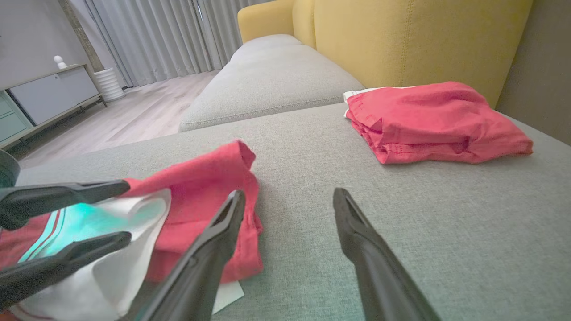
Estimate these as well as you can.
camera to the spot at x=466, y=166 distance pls about 21.5 cm
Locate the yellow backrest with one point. x=401, y=40
